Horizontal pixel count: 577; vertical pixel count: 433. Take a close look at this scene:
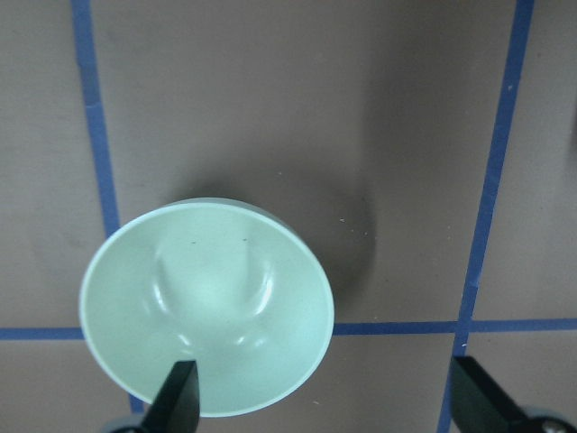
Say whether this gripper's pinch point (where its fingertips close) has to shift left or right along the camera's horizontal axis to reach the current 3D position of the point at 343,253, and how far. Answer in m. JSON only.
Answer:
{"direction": "right", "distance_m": 0.023}

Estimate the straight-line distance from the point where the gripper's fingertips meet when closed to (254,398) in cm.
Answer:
10.3

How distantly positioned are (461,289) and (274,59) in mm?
192

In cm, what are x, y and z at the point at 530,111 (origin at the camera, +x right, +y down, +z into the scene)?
(14.0, -6.2, 24.2)

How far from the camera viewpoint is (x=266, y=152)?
0.247 meters

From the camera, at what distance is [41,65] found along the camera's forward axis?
0.226 m

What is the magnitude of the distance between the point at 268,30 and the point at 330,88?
1.80 inches

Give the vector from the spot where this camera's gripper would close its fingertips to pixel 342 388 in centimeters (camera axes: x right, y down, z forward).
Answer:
(2.7, 6.9, 15.2)

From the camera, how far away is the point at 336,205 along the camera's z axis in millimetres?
260

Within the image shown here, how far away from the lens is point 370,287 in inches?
11.10

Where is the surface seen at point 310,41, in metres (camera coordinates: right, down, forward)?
(0.011, -0.096, 0.226)

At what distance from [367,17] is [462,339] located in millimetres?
224

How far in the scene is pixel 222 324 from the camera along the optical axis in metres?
0.273

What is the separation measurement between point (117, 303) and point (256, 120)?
0.131 metres

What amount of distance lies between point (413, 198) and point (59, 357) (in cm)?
26.7

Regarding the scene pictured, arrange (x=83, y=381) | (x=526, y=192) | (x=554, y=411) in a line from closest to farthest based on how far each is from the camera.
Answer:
(x=526, y=192) → (x=83, y=381) → (x=554, y=411)

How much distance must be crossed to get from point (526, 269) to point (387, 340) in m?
0.105

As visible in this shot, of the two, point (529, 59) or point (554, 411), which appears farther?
point (554, 411)

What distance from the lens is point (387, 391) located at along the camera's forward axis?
1.031ft

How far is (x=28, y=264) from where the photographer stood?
10.58 inches

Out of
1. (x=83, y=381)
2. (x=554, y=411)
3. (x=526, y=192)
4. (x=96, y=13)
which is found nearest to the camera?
(x=96, y=13)

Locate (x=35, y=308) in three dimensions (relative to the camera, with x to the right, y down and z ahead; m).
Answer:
(-0.171, 0.061, 0.280)

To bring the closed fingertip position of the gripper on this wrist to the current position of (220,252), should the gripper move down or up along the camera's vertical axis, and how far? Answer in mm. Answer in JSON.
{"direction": "up", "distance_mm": 37}

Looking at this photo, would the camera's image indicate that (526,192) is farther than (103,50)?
Yes

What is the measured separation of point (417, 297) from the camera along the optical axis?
286mm

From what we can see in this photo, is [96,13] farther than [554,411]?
No

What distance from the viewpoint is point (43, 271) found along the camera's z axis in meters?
0.271
